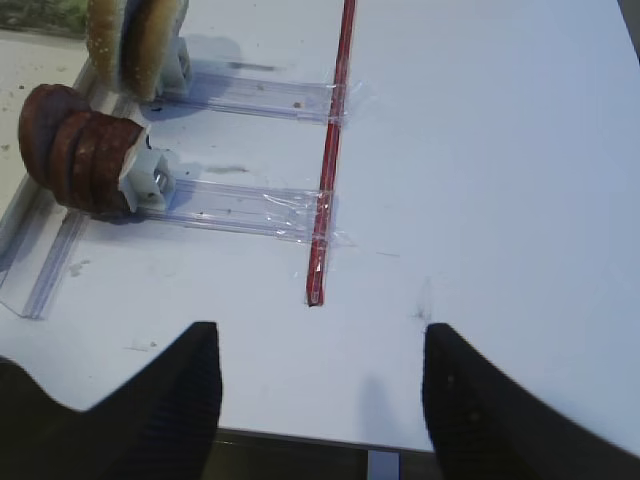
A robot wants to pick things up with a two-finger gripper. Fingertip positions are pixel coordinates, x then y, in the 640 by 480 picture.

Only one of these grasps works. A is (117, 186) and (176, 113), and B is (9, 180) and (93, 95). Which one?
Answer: B

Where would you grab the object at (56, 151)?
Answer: [[63, 217], [147, 123]]

